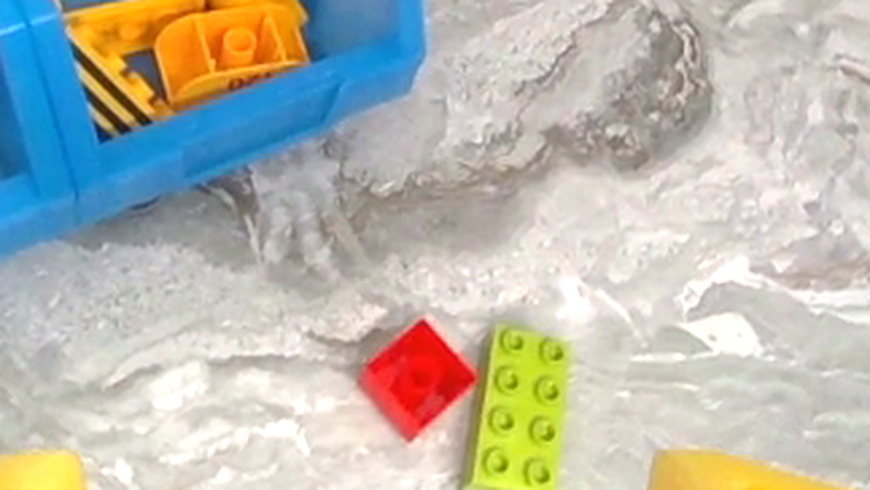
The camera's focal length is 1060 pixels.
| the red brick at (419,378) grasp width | 3.7cm. |
